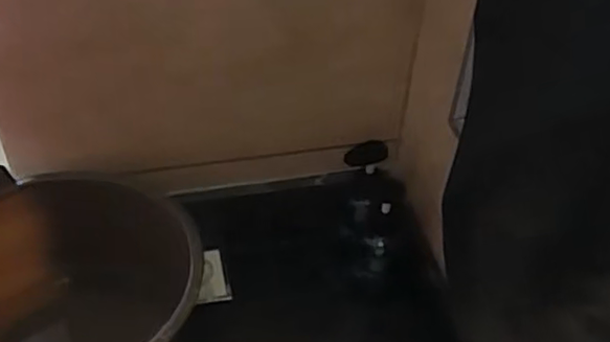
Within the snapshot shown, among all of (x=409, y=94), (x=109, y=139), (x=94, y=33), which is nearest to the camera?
(x=94, y=33)

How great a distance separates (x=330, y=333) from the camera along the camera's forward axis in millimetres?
767

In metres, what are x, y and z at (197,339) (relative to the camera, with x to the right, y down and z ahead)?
(-0.123, 0.192, 0.755)

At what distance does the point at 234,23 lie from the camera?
26.23 inches

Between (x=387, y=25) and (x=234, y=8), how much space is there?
0.162 m

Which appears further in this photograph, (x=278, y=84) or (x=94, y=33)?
(x=278, y=84)

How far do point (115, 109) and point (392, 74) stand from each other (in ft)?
0.982

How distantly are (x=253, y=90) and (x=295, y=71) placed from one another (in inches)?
1.93

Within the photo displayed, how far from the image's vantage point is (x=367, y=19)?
69.5 cm

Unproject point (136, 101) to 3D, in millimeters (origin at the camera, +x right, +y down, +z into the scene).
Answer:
(-171, -70, 682)

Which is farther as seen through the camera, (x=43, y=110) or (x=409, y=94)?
(x=409, y=94)

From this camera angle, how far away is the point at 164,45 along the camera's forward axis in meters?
0.650

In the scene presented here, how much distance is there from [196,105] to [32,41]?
17.0 cm

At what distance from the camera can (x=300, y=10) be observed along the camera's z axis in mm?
672

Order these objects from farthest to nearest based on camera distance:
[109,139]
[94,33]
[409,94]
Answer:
[409,94]
[109,139]
[94,33]

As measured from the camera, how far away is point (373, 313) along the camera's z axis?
2.517ft

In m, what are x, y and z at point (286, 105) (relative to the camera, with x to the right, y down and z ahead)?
(-0.021, -0.072, 0.742)

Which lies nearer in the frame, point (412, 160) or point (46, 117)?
point (46, 117)

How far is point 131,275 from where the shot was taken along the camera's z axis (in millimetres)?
717

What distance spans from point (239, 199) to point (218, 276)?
0.323 feet

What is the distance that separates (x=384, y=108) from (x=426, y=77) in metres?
0.057

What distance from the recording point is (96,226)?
702mm

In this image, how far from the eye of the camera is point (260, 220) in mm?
813
